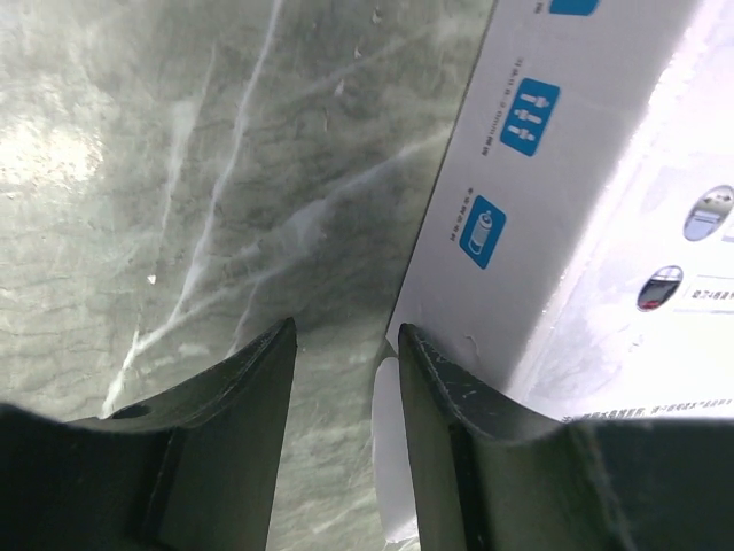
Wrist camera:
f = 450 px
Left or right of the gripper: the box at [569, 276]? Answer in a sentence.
With respect to the fingers, the box is located on the right.
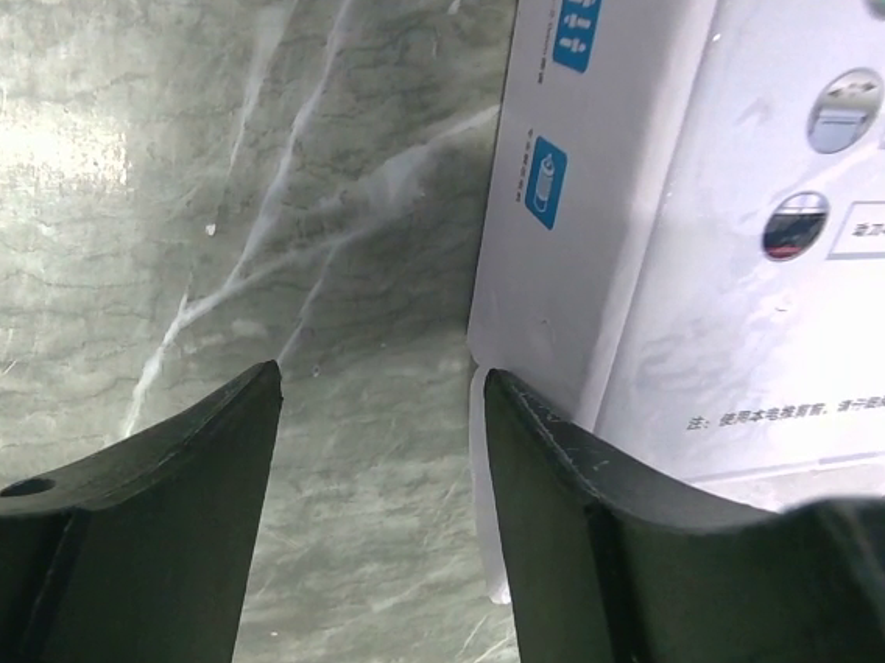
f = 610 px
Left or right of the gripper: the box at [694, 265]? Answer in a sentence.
With respect to the fingers, the box is located on the right.
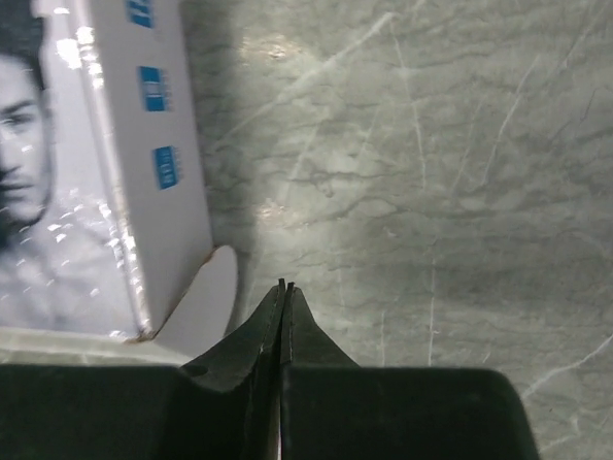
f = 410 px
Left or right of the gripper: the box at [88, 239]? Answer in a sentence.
With respect to the fingers, the box is located on the left.
